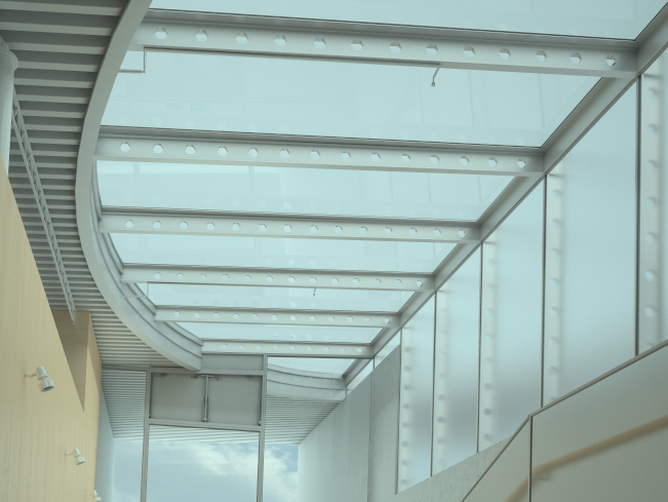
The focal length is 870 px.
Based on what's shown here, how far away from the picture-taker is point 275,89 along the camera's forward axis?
8447mm

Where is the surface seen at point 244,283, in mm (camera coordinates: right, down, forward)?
(-1195, 416, 12271)

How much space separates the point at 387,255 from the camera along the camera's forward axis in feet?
39.8

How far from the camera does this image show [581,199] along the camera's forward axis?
28.9 feet

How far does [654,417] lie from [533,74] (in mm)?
5051

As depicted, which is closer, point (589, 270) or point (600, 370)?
point (600, 370)

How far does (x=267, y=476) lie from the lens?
14693 millimetres

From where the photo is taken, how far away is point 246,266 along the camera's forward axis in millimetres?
12280

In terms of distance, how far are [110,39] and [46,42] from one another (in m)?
0.44

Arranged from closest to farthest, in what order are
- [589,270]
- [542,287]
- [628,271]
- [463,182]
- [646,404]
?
[646,404] → [628,271] → [589,270] → [542,287] → [463,182]

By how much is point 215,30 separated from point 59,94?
1.29m

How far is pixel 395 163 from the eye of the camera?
371 inches

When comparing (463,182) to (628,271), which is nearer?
(628,271)

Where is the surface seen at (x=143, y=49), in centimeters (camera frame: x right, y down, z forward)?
(-145, -143, 739)

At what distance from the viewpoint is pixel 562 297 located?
8781 millimetres

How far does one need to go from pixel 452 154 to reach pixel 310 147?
143 cm

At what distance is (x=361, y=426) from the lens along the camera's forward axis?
15393mm

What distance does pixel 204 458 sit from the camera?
14606 mm

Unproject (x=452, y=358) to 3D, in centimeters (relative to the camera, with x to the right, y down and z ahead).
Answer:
(155, 135, 1170)

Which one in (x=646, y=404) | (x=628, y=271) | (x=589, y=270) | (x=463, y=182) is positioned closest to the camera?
(x=646, y=404)

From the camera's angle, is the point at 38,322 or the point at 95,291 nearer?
the point at 38,322

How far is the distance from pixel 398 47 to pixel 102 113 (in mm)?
2425

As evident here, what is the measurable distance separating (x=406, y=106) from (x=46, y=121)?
10.4 feet
